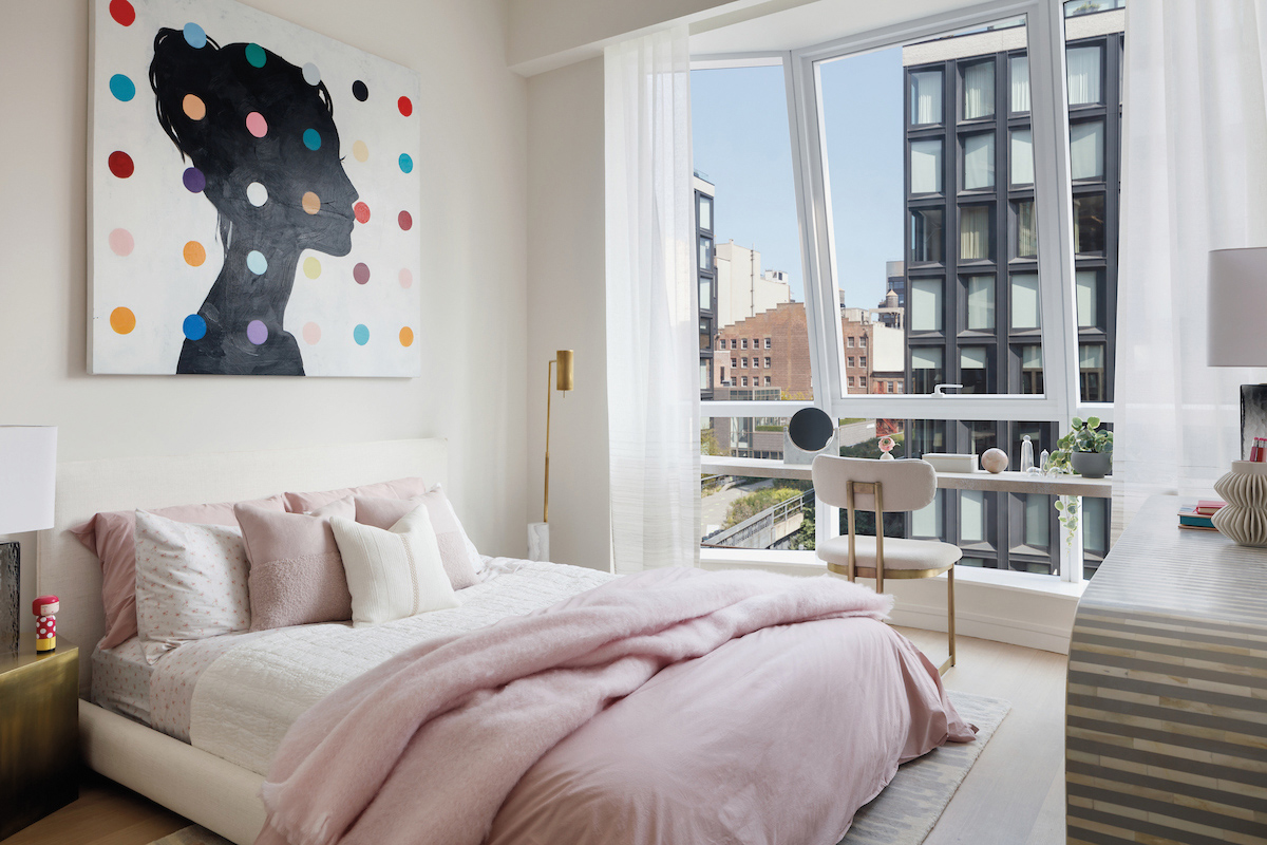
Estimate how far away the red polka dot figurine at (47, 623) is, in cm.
229.7
